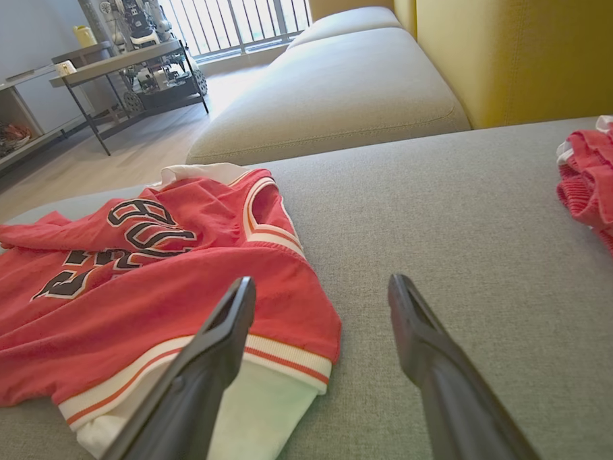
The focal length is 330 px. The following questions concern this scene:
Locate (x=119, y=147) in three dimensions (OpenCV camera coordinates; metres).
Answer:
(-1.187, -0.526, 2.159)

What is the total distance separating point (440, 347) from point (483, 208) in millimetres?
218

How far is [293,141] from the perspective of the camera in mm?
638

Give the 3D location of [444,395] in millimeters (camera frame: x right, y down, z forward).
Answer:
(28, 34, 68)

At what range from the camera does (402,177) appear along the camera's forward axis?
328 millimetres

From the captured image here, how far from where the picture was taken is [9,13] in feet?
7.83

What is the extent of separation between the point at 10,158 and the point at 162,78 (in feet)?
4.14

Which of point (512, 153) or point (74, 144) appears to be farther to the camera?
point (74, 144)

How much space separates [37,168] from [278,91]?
7.348 ft

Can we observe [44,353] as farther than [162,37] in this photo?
No

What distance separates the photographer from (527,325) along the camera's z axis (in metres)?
0.18

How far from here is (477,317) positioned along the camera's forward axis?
7.41 inches

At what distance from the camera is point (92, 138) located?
100.06 inches

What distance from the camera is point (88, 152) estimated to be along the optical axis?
2.25 meters

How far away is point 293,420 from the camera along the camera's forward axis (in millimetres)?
164

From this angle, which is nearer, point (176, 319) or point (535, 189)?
point (176, 319)

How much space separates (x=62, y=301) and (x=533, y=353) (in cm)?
31.6
